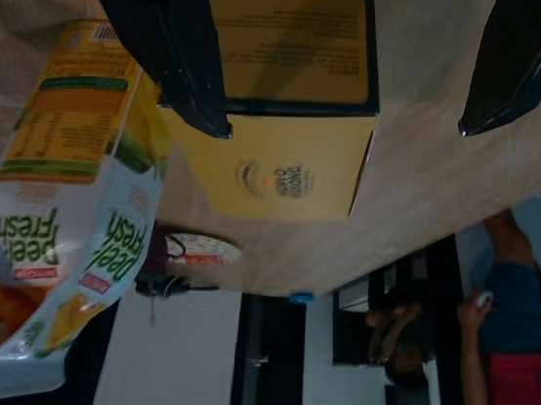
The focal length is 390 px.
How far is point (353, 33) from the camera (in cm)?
15.3
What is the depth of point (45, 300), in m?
0.188
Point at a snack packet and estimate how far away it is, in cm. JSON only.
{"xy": [83, 163], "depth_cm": 20.9}
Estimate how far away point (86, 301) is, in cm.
21.8
